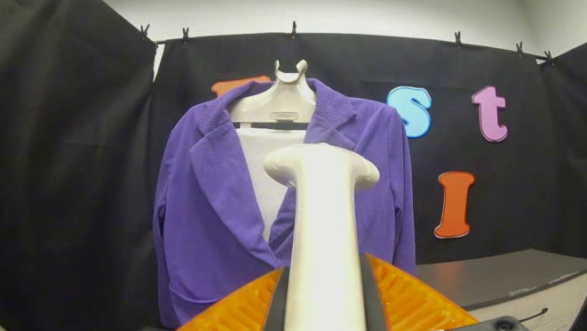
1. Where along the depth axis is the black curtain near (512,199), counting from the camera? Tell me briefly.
Roughly 1125 mm from the viewpoint.
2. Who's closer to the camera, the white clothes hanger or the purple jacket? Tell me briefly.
The purple jacket.
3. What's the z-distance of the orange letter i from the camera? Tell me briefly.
I'd estimate 1125 mm.
